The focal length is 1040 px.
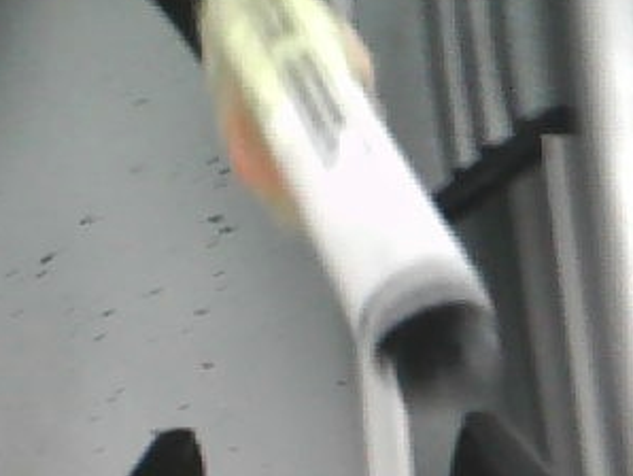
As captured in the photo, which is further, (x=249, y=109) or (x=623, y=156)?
(x=623, y=156)

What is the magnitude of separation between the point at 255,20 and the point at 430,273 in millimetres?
48

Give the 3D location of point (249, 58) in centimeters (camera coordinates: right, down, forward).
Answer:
(-0.9, -2.5, 14.2)

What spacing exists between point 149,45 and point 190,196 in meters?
0.18

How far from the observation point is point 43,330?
1050mm

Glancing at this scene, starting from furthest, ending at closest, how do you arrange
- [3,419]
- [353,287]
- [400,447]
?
[3,419] → [400,447] → [353,287]

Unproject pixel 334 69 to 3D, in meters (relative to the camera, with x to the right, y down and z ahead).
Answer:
(0.002, -0.022, 0.137)

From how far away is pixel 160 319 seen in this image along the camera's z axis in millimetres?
1075

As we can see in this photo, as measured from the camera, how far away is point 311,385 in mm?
1090

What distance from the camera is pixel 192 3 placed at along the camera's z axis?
0.545 feet

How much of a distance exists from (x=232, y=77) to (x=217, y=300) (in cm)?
95.2

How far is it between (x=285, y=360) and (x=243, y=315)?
6.4cm

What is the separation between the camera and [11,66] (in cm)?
110.4

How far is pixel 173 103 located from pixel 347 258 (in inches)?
40.47

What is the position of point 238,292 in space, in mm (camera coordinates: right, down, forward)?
(-82, 57, 1097)

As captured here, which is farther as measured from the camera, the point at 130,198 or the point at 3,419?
the point at 130,198

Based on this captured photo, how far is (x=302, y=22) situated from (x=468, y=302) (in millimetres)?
48

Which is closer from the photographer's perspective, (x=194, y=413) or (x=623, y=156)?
(x=623, y=156)

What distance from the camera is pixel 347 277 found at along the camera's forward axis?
12.7 centimetres

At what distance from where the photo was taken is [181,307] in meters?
1.08

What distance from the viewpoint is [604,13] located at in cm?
31.4

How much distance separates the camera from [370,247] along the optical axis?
0.12 m

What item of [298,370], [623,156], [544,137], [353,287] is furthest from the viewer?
[298,370]
